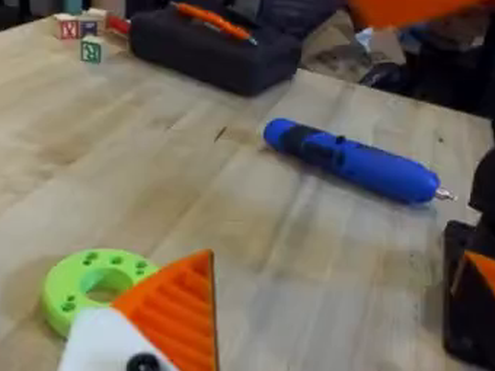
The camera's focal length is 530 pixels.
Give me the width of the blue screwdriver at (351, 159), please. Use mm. around 47 mm
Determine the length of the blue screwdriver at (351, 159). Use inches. around 9.1 in
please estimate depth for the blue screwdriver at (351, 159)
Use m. around 0.592 m
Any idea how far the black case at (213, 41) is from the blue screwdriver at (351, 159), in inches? around 12.0 in
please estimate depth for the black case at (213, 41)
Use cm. around 76.5 cm
